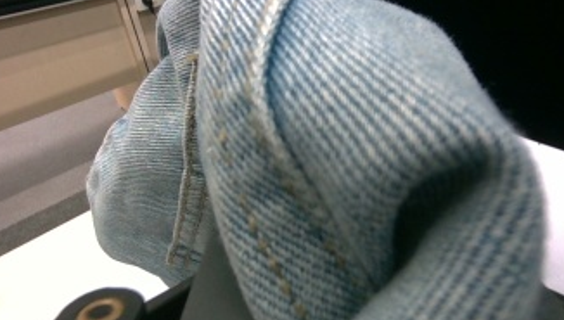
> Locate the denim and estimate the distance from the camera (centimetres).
(x=324, y=170), 6.1 cm
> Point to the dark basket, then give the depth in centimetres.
not in the image
